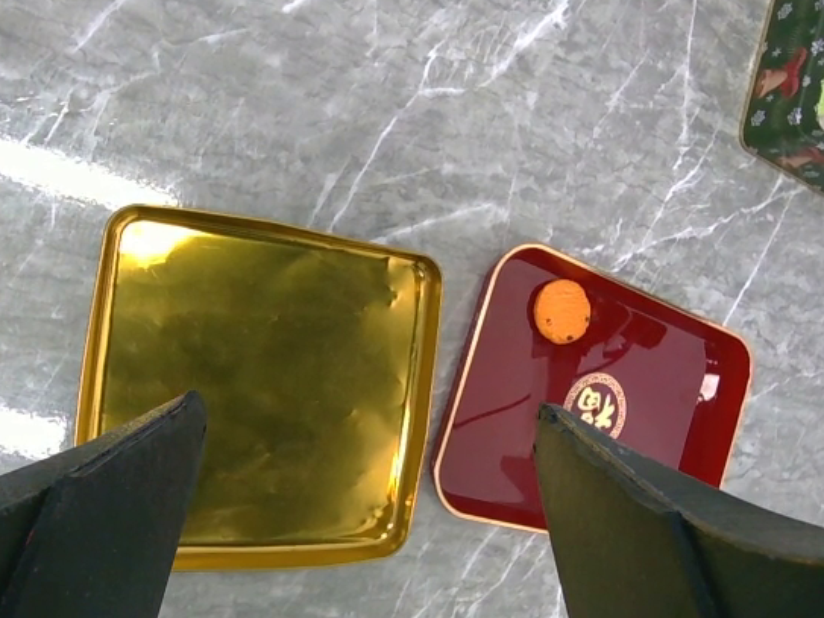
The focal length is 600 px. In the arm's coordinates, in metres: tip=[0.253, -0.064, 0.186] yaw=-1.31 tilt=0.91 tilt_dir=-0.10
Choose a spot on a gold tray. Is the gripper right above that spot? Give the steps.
Gold tray: at (257, 353)
Going straight down, the gripper lands at: (239, 360)
Error right in the image ≈ 0.009 m
Error up in the image ≈ 0.004 m
Image right, in the arm's axes = (cos(yaw), sin(yaw)) = (cos(-1.31), sin(-1.31)) = (0.258, -0.966)
Image up, in the arm's axes = (-sin(yaw), cos(yaw)) = (0.966, 0.258)
Move = error right * image right + error up * image up = 0.009 * (0.258, -0.966) + 0.004 * (0.966, 0.258) = (0.006, -0.008) m
Goal = tip + move = (0.253, -0.064) + (0.006, -0.008) = (0.259, -0.072) m
Length of the move = sqrt(0.006^2 + (-0.008)^2) = 0.010 m
Lined up (within 0.02 m)? 0.010 < 0.02, so yes
